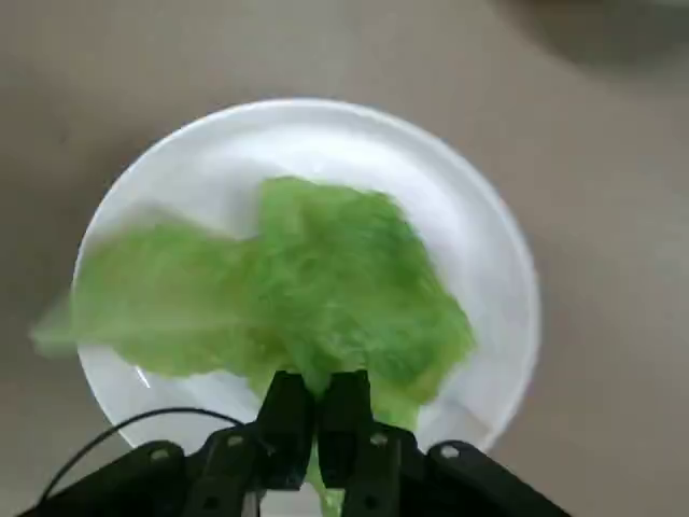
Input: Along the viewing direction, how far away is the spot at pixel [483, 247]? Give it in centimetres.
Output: About 16.5 cm.
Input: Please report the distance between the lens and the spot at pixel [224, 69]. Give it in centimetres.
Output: Approximately 15.7 cm.
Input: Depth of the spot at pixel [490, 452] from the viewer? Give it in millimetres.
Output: Roughly 209 mm from the viewpoint.
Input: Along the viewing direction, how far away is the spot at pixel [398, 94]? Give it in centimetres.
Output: That's 16.0 cm.
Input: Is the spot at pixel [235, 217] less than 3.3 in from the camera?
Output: No.
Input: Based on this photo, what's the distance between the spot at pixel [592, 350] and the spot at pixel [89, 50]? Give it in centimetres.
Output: Estimated: 24.6 cm.
